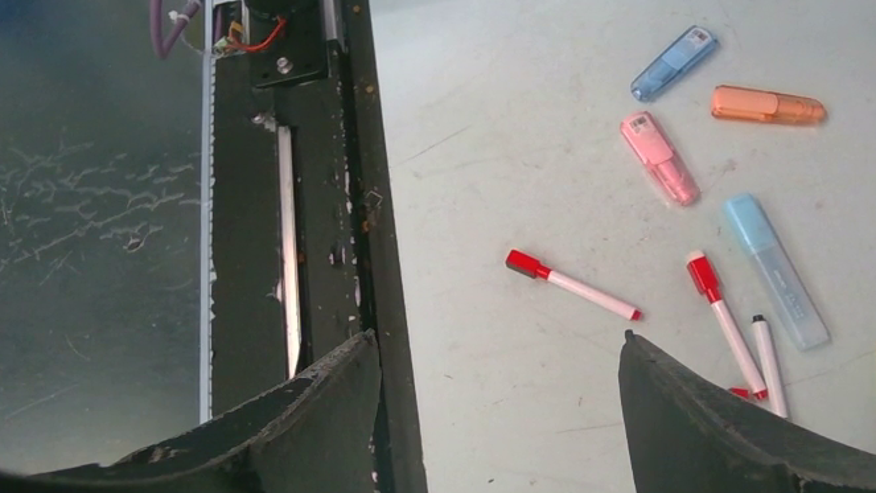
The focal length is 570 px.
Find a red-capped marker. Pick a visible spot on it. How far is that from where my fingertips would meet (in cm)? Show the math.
Where the fingertips would meet: pixel (498, 345), depth ≈ 14.9 cm
Red-capped marker: pixel (703, 274), depth ≈ 40.4 cm
Forward = object depth - fingertip depth = 40.4 - 14.9 = 25.5 cm
Right of the fingertips ≈ 14.3 cm
Down from the fingertips ≈ -2.1 cm
Straight-line distance = √(forward² + right² + down²) = √(25.5² + 14.3² + (-2.1)²) = 29.3 cm
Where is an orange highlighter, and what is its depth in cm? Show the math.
Location: (749, 105)
Edges: (713, 100), (825, 111)
Apparent size = √((825 - 713)² + (111 - 100)²) = 113 px
Real size ≈ 8.5 cm
Distance from the camera = focal length × real size / apparent size = 570 × 8.5 / 113 = 42.9 cm
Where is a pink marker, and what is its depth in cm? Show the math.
Location: (525, 263)
Edges: (507, 257), (641, 313)
Apparent size = √((641 - 507)² + (313 - 257)²) = 145 px
Real size ≈ 10.5 cm
Distance from the camera = focal length × real size / apparent size = 570 × 10.5 / 145 = 41.3 cm
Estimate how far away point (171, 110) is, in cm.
51.7
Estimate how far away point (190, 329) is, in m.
0.442
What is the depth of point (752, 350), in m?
0.394
